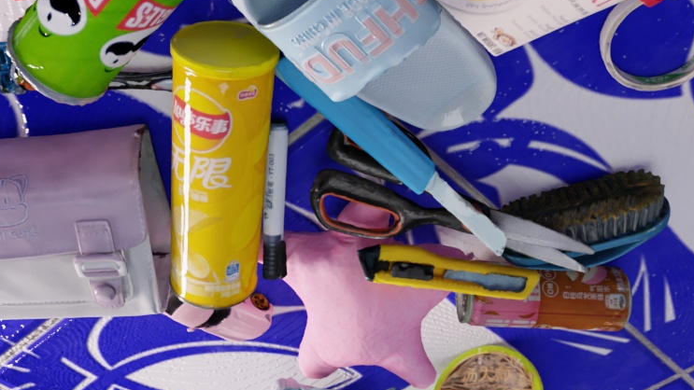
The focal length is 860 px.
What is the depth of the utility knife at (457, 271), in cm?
68.0
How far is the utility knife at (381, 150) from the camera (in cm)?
63.1
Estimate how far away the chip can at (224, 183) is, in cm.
62.3
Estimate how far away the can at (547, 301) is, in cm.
75.7
